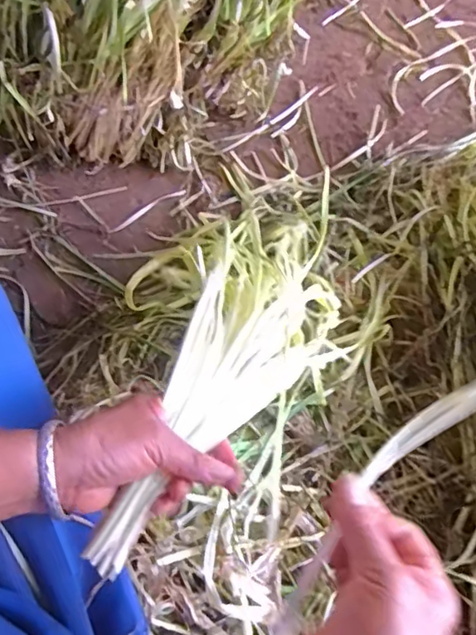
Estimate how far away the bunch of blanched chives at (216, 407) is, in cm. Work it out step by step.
Opposite edges: (81, 555), (338, 306)
Actual size ≈ 30.5 cm
Size in pixels = √((338 - 81)² + (555 - 306)²) = 358 px
Focal length ≈ 580 px
Distance from the camera = focal length × actual size / size in pixels = 580 × 30.5 / 358 = 49.4 cm
